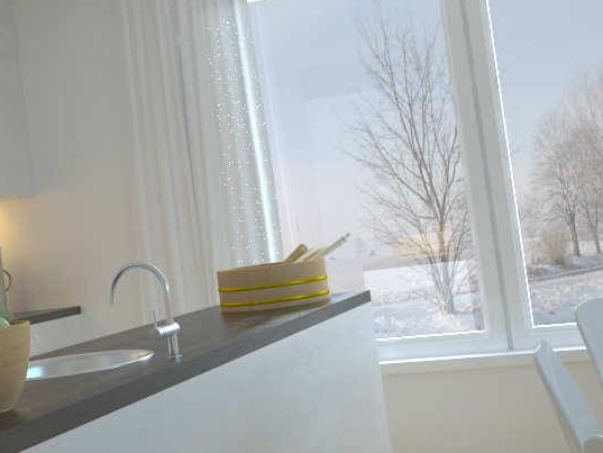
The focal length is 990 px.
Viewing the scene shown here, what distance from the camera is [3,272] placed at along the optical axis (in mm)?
5242

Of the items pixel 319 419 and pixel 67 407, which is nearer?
pixel 67 407

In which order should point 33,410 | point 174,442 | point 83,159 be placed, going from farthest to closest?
1. point 83,159
2. point 174,442
3. point 33,410

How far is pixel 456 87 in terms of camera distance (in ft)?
15.0

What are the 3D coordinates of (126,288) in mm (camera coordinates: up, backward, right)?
(-314, -5021, -891)

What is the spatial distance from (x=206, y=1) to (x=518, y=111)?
156 centimetres

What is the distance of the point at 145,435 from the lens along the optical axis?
73.3 inches

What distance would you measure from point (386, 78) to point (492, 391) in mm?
1501

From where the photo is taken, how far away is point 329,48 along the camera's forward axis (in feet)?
15.6

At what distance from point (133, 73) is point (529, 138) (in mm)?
1940

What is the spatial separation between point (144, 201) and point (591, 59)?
86.4 inches

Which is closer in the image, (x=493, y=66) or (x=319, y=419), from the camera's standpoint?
(x=319, y=419)

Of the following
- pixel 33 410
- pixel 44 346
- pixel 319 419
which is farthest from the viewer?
pixel 44 346

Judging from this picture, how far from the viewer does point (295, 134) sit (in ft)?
15.8

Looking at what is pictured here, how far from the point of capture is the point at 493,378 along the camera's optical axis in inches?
176

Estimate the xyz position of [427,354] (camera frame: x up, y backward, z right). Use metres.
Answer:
(-0.58, -4.63, 0.57)

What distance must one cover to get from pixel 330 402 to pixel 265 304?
43 cm

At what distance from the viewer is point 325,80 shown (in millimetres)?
4763

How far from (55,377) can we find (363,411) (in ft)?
4.83

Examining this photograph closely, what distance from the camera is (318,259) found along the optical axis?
11.0ft

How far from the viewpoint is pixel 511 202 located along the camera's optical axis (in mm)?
4508

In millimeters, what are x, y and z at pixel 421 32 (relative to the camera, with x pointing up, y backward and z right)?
(901, -4614, 554)

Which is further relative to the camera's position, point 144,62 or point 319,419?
point 144,62
